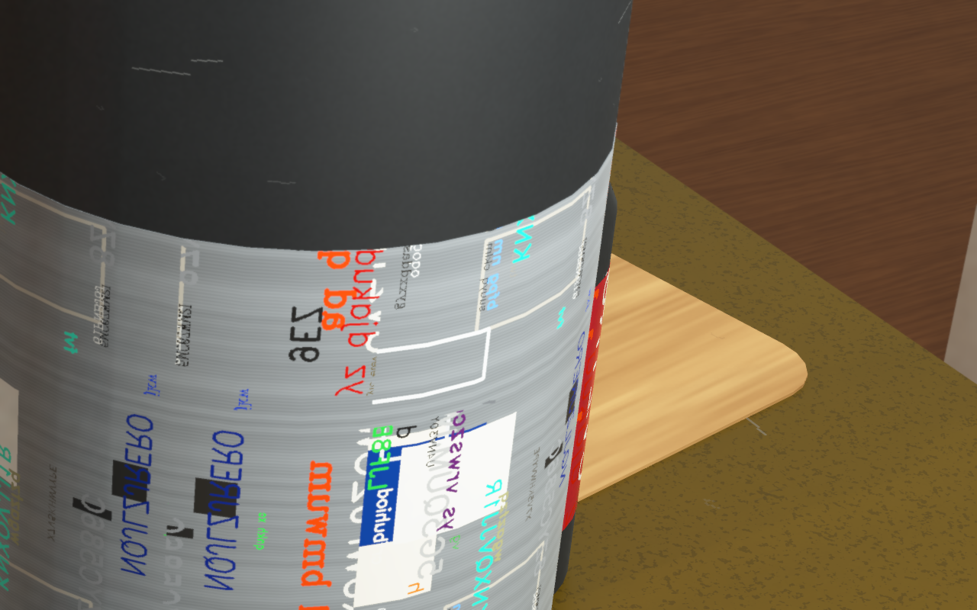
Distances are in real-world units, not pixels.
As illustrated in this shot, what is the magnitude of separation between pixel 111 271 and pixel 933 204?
6.456ft

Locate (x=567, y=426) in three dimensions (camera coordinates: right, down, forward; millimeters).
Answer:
(11, 16, 366)

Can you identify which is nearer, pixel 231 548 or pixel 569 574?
pixel 231 548

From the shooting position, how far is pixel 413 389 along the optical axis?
0.334m

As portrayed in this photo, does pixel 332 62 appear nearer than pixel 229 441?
Yes

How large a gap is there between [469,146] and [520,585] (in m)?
0.073

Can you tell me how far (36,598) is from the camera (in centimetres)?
35.3

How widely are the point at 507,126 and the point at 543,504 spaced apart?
64 mm

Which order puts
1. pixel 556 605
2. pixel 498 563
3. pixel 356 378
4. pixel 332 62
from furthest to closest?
1. pixel 556 605
2. pixel 498 563
3. pixel 356 378
4. pixel 332 62

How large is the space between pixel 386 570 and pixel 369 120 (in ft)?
0.210

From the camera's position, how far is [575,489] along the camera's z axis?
52.6 cm

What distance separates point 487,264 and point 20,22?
6.2 centimetres

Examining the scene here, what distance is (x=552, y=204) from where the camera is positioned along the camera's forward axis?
336mm

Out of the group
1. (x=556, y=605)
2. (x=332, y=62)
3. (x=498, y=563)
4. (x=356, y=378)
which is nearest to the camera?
(x=332, y=62)

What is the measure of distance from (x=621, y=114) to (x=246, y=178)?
203.6 cm

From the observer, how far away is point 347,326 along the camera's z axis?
1.070 ft

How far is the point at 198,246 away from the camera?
12.59 inches

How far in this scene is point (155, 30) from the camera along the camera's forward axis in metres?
0.308

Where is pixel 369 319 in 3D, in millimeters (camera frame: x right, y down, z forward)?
(-14, 2, 326)

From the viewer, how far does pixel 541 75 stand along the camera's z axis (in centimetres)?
32.3

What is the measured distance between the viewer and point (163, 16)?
0.307 meters

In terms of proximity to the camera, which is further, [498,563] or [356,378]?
[498,563]

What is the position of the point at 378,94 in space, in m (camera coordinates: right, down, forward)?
(-0.013, -0.024, 0.312)
